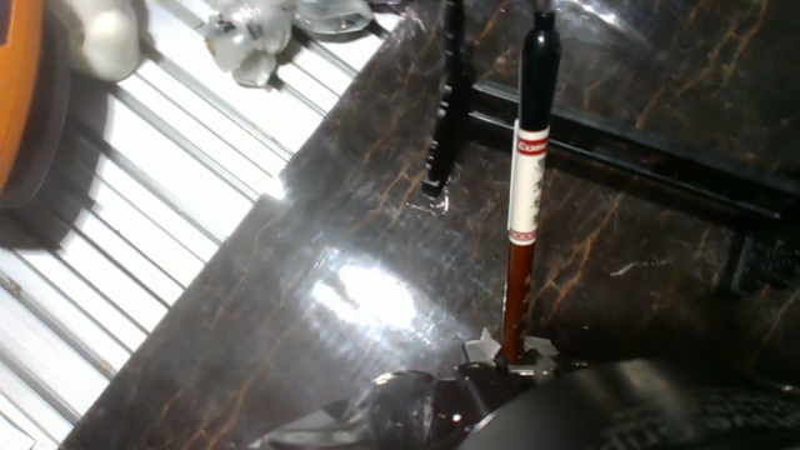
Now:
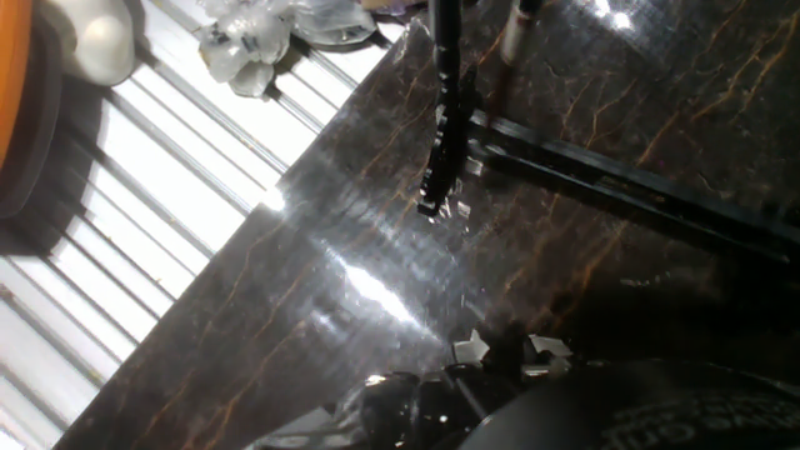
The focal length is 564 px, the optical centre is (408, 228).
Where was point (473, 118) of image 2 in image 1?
[475, 85]
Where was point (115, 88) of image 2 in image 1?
[120, 83]
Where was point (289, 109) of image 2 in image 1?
[291, 98]
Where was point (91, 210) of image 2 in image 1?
[99, 202]
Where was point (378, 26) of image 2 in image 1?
[374, 16]
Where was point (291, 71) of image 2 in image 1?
[293, 62]
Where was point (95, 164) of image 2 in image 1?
[102, 157]
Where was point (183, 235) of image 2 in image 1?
[191, 224]
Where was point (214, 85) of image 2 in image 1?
[218, 76]
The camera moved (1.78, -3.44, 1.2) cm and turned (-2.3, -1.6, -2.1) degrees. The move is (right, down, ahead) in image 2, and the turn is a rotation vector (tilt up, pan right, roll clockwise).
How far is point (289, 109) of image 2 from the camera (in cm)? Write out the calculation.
In image 1: (291, 98)
Lens distortion: small
Without the rotation = (291, 98) rotated by (2.3, 1.6, 2.1) degrees = (311, 71)
Parallax in y = 71 - 109 = -38 px
Pixels from centre = 71 - 228 = -157 px
Depth = (focal length · move down - pixels from centre · move ahead) / parallax = (564 · (-3.44) - (-157) · 1.2) / (-38) = (-1940.16 - (-188.4)) / (-38) = -1751.76 / (-38) = 46.1 cm
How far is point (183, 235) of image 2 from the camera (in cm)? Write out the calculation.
In image 1: (191, 224)
Lens distortion: small
Without the rotation = (191, 224) rotated by (2.3, 1.6, 2.1) degrees = (209, 194)
Parallax in y = 194 - 235 = -41 px
Pixels from centre = 194 - 228 = -34 px
Depth = (focal length · move down - pixels from centre · move ahead) / parallax = (564 · (-3.44) - (-34) · 1.2) / (-41) = (-1940.16 - (-40.8)) / (-41) = -1899.36 / (-41) = 46.3 cm
